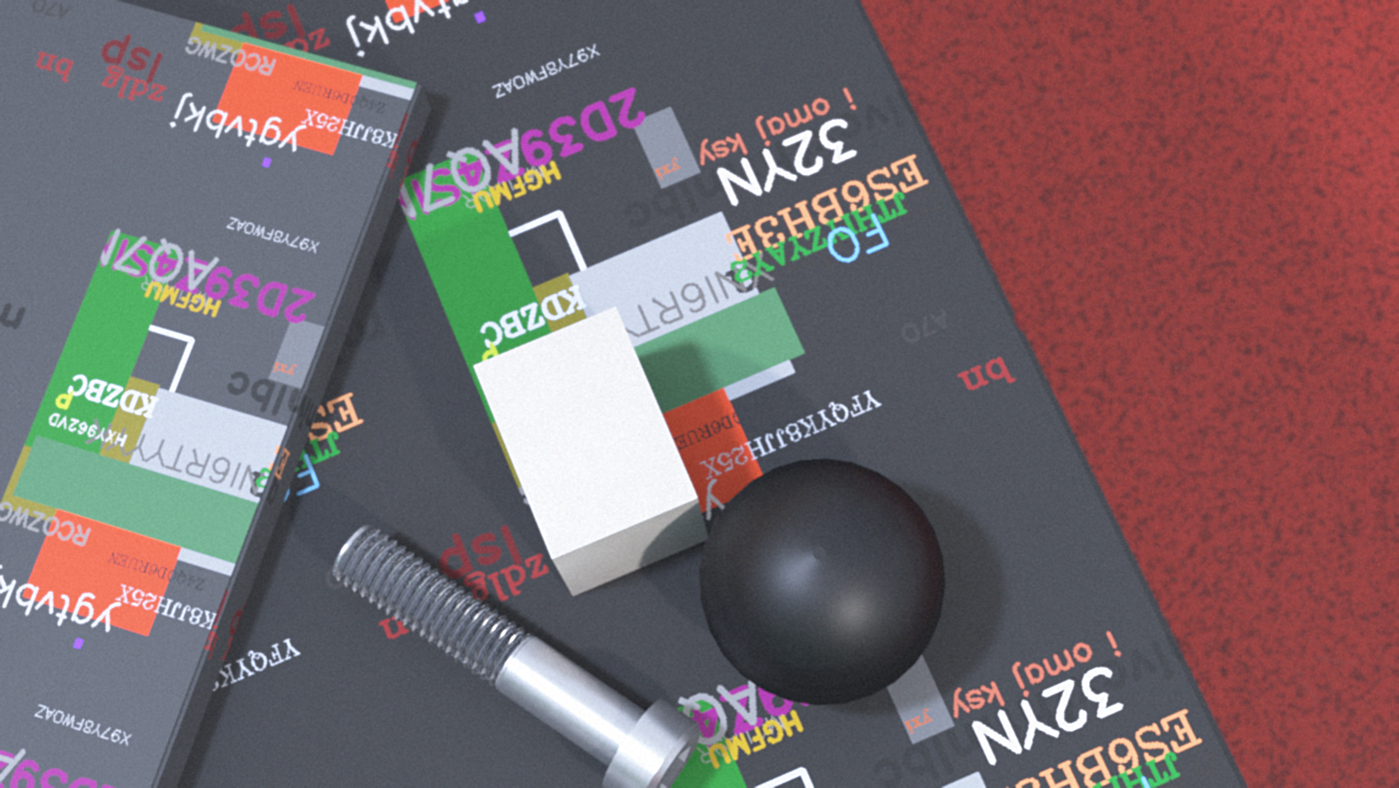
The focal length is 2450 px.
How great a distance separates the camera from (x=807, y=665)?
54.4 cm

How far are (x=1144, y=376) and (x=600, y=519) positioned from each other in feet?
2.670

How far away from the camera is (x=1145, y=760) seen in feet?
1.895

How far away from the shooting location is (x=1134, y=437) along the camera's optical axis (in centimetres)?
132.1

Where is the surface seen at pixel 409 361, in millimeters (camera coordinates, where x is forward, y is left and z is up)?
(619, 73, 8)

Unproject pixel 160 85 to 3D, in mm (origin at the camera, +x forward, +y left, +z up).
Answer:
(628, 138, 79)

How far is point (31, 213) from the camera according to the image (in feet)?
2.035

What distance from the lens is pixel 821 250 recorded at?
62.0cm

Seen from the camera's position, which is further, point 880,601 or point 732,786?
point 732,786

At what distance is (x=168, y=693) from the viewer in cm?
58.2

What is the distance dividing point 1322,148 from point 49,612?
0.939 metres

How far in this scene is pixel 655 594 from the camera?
23.51 inches

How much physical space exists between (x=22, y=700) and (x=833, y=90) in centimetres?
25.2

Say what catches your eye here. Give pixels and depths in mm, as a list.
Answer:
- ball (821, 581): 538 mm

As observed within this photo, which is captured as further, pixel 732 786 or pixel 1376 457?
pixel 1376 457

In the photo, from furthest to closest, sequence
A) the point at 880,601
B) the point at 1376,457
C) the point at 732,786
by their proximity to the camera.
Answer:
the point at 1376,457, the point at 732,786, the point at 880,601

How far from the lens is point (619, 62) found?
25.13 inches

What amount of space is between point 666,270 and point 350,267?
0.079 metres
